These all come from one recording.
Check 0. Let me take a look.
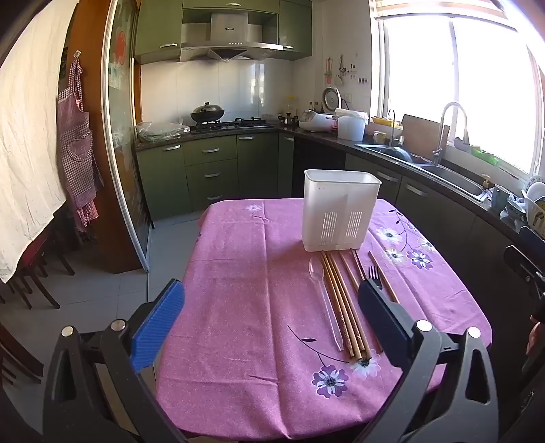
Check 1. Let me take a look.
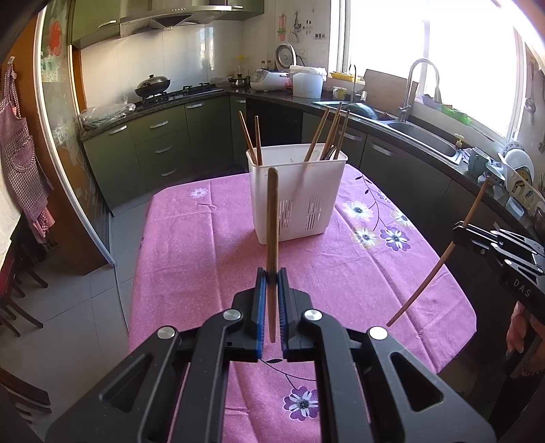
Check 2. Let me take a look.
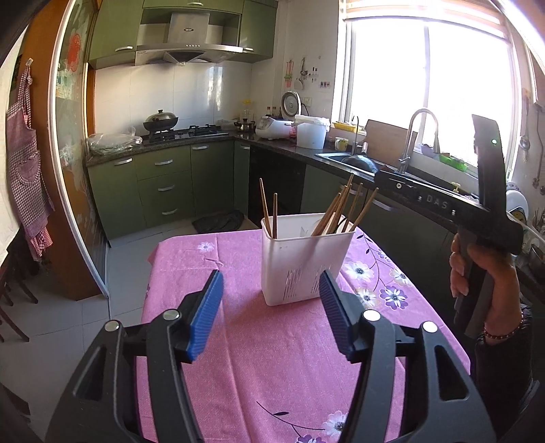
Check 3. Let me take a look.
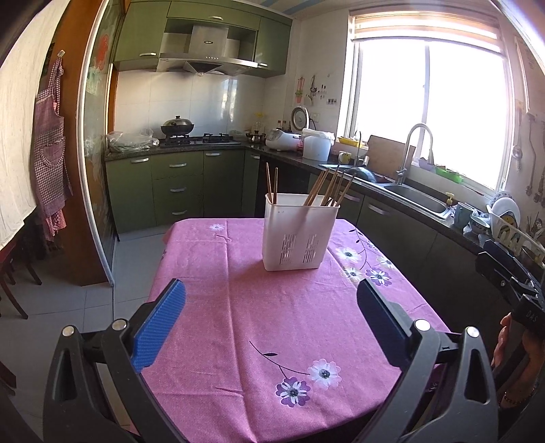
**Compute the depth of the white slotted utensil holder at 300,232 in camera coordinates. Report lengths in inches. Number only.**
16.0

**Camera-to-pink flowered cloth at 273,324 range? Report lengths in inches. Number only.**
12.6

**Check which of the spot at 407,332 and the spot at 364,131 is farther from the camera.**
spot at 364,131

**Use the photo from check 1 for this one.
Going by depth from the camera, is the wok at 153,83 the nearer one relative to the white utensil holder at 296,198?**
No

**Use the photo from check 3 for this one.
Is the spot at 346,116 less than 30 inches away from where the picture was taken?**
No

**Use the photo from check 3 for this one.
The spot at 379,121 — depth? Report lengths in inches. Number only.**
54.8

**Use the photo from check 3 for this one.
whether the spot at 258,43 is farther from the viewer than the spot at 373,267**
Yes

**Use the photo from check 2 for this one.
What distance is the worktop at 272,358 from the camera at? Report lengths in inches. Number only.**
10.7

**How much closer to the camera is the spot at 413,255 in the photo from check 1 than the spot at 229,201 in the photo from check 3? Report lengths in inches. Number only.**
67.0

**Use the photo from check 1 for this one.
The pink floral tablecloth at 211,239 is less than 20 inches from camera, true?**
Yes

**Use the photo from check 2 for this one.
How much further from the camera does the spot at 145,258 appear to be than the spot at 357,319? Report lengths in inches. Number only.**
52.8

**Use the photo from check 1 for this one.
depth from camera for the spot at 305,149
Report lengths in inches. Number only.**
12.5

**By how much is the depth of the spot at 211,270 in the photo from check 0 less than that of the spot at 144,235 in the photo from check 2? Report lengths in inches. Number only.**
49.9

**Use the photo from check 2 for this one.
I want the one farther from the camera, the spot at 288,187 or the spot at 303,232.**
spot at 288,187

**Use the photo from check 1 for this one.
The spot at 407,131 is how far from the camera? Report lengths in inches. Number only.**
35.4

